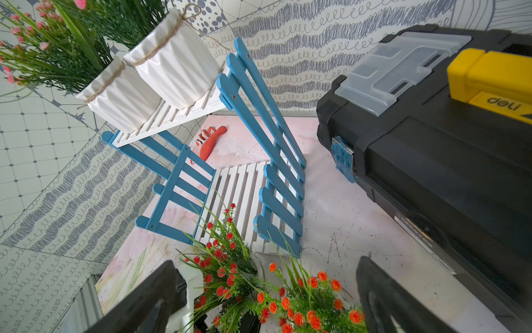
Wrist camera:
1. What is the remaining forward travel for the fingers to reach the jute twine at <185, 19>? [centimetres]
21.1 cm
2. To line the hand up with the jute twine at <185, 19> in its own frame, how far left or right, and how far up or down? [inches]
Left by 3.8 in; up by 5.2 in
